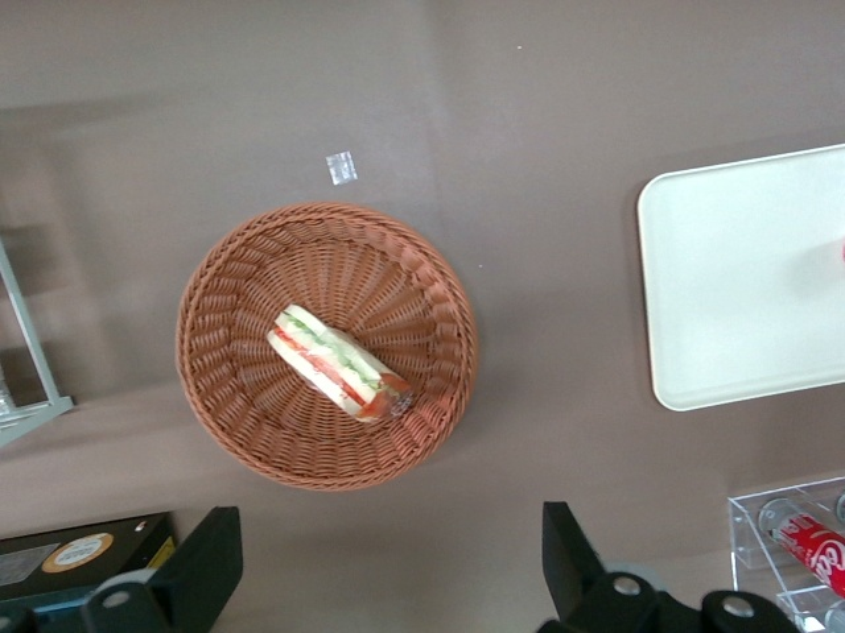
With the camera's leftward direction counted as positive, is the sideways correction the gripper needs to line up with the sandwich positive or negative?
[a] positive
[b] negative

[a]

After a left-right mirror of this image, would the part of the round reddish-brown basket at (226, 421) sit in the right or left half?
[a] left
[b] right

[b]

